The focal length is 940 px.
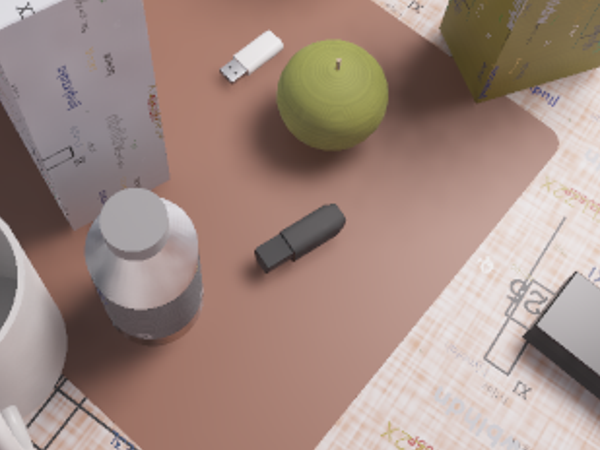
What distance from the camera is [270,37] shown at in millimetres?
579

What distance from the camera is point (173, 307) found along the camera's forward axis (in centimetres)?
46.3

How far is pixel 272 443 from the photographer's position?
0.502 metres

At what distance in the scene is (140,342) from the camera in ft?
1.676

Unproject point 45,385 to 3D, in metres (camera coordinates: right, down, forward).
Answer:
(-0.130, 0.082, 0.489)

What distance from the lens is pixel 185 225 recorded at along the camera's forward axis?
0.445m

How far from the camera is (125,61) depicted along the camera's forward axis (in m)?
0.412

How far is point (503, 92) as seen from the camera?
579mm

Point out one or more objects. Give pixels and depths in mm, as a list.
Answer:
- plug (301, 237): 523 mm

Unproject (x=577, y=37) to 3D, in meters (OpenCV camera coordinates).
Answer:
(0.160, -0.108, 0.542)

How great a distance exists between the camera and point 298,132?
53.4 cm
